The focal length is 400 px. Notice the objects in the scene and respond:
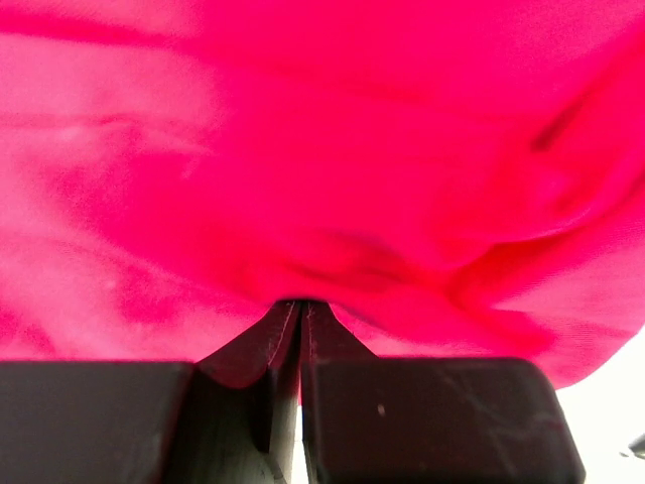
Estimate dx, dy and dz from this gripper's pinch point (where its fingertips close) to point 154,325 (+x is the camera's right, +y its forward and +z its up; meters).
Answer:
(-0.062, 0.012, -0.015)

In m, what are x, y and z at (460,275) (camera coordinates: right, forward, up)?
(0.051, 0.143, -0.010)

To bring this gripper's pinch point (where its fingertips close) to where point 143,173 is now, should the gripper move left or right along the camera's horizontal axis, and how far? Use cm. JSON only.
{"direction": "left", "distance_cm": 5.1}

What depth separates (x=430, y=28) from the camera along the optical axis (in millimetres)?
97

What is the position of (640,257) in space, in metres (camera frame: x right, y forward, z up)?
(0.104, 0.126, -0.003)

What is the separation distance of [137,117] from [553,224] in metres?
0.14

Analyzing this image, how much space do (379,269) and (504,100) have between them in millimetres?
66

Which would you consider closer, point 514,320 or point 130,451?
point 130,451

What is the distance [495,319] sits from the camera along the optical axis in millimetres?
152

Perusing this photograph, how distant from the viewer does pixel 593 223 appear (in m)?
0.12

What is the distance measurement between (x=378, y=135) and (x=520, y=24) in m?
0.04

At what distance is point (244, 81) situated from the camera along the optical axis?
0.360 ft

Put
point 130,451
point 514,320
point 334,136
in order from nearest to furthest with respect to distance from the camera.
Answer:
point 130,451
point 334,136
point 514,320

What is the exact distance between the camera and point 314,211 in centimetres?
12.7

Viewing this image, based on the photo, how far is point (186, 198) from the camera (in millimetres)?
130

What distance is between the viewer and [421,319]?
15.0 cm

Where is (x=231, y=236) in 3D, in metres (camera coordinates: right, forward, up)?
(-0.030, 0.137, 0.004)

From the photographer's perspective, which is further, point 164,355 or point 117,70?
point 164,355

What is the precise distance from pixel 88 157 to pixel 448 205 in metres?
0.12

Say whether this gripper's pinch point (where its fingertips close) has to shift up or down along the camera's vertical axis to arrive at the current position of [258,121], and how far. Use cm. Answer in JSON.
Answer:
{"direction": "up", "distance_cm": 5.4}

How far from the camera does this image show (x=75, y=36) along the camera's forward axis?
0.356ft

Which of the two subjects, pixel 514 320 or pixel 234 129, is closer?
pixel 234 129

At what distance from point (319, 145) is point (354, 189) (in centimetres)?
1.7

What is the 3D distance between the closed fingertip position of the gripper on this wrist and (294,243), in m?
0.02

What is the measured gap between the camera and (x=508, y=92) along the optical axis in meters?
0.11

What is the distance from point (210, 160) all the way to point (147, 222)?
32 millimetres

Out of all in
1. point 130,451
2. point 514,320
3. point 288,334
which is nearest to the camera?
point 130,451
